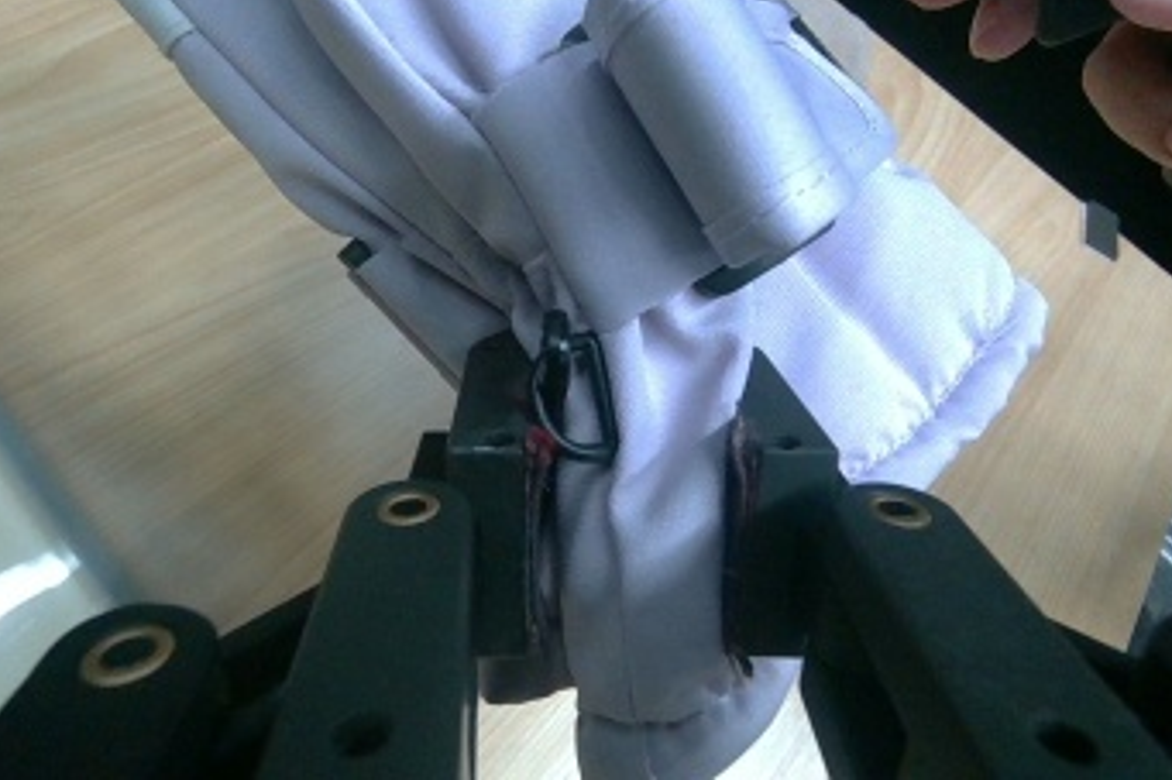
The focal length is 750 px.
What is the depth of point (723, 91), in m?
0.076
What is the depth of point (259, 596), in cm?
22.4
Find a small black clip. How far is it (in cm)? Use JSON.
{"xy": [572, 352], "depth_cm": 8.9}
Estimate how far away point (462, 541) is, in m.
0.068
